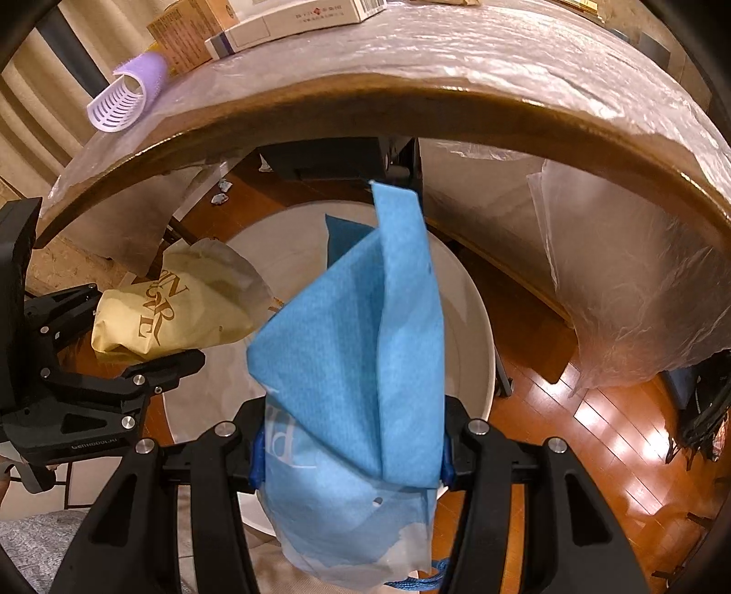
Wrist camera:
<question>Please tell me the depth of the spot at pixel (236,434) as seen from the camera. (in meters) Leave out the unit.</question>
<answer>0.076</answer>
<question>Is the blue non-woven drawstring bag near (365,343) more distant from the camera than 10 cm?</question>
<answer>no</answer>
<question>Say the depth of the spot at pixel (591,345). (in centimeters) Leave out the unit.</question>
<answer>38.2</answer>
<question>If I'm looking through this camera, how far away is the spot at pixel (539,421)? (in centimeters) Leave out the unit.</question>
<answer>72.9</answer>
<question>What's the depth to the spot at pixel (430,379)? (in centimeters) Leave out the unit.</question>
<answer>7.2</answer>
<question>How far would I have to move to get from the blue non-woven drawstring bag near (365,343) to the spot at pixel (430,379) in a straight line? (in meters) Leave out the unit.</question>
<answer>0.020</answer>
